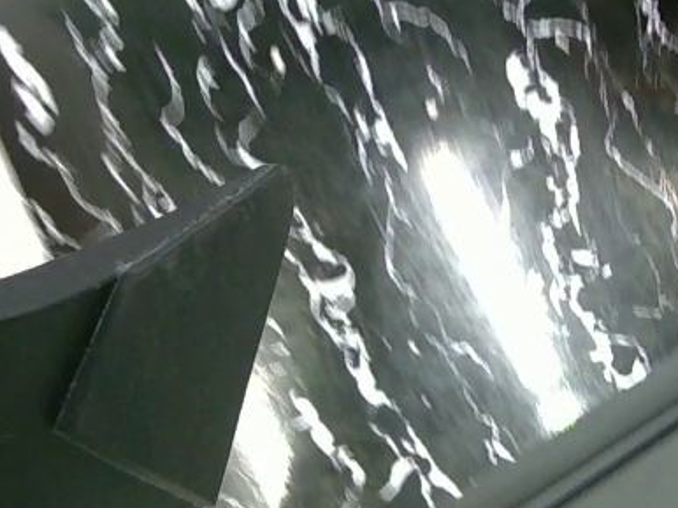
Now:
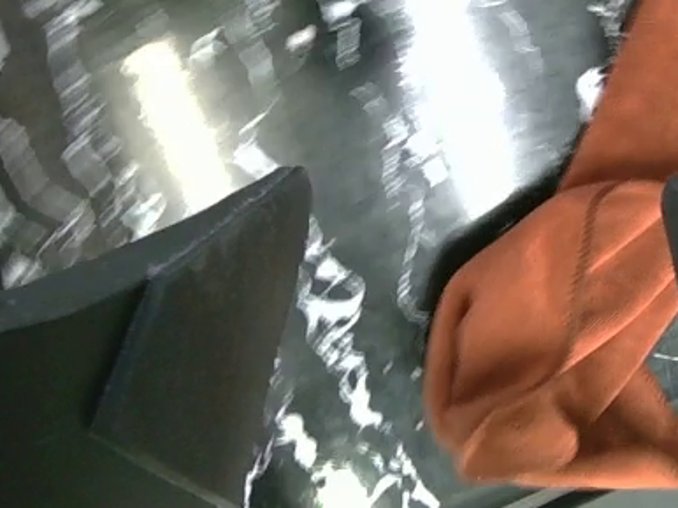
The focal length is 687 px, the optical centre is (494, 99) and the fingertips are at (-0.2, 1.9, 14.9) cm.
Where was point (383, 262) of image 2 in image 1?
[368, 243]
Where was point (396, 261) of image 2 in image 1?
[378, 240]
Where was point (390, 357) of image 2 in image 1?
[386, 332]
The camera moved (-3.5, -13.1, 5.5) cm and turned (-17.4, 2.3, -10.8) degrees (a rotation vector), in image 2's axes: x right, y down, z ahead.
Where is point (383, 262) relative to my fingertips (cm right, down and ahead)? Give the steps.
Match in image 1: (368, 243)
Lens distortion: small
Without the rotation = (368, 243) rotated by (17.4, -2.3, 10.8) degrees = (336, 5)
Shift in y = 5 - 262 = -257 px
Pixels from centre = 5 - 99 = -94 px
Depth = (focal length · move down - pixels from centre · move ahead) / shift = (687 · (-13.1) - (-94) · 5.5) / (-257) = (-8999.7 - (-517)) / (-257) = -8482.7 / (-257) = 33.0 cm
Right of the camera = (x - centre x) · depth / focal length = (383 - 494) · 33.0 / 687 = -5.3 cm
Down from the camera = (y - centre y) · depth / focal length = (262 - 99) · 33.0 / 687 = 7.8 cm
Offset = (right, down, depth) - fingertips = (-5.3, 7.8, 33.0) - (-0.2, 1.9, 14.9) = (-5.1, 5.9, 18.1) cm
Between the fingers? no
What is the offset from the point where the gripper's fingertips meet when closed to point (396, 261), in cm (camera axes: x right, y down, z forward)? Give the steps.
Match in image 1: (378, 240)
Lens distortion: small
Without the rotation = (378, 240) rotated by (17.4, -2.3, 10.8) degrees = (346, 4)
Shift in y = 4 - 261 = -257 px
Pixels from centre = 4 - 99 = -95 px
Depth = (focal length · move down - pixels from centre · move ahead) / shift = (687 · (-13.1) - (-95) · 5.5) / (-257) = (-8999.7 - (-522.5)) / (-257) = -8477.2 / (-257) = 33.0 cm
Right of the camera = (x - centre x) · depth / focal length = (396 - 494) · 33.0 / 687 = -4.7 cm
Down from the camera = (y - centre y) · depth / focal length = (261 - 99) · 33.0 / 687 = 7.8 cm
Offset = (right, down, depth) - fingertips = (-4.7, 7.8, 33.0) - (-0.2, 1.9, 14.9) = (-4.5, 5.9, 18.1) cm
Between the fingers? no
